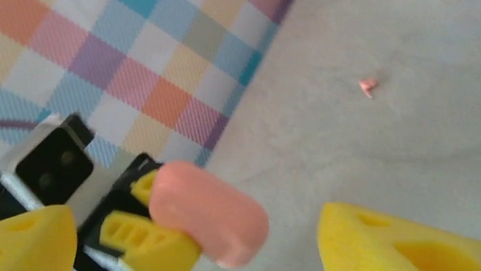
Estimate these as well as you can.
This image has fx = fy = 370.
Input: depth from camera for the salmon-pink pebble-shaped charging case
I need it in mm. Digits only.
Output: 167
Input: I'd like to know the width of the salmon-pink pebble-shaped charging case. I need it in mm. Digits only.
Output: 31
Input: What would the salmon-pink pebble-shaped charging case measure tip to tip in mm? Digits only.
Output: 57
